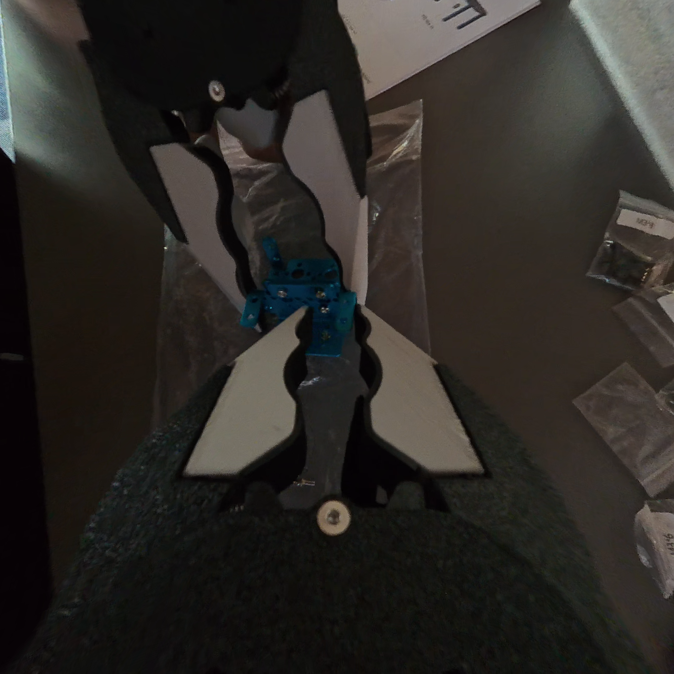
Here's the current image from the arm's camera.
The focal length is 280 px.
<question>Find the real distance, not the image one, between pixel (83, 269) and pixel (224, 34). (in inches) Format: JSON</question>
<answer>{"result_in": 7.3}</answer>
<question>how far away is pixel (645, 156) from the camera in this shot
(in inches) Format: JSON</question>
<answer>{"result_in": 6.9}</answer>
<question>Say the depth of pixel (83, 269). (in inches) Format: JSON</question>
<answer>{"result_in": 7.9}</answer>
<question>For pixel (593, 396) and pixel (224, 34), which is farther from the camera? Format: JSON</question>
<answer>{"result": "pixel (593, 396)"}</answer>
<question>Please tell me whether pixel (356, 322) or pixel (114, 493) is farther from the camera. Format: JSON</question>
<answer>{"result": "pixel (356, 322)"}</answer>
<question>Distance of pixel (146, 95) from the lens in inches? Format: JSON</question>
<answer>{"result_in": 4.1}</answer>
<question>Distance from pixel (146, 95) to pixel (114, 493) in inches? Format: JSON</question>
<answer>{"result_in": 5.2}</answer>
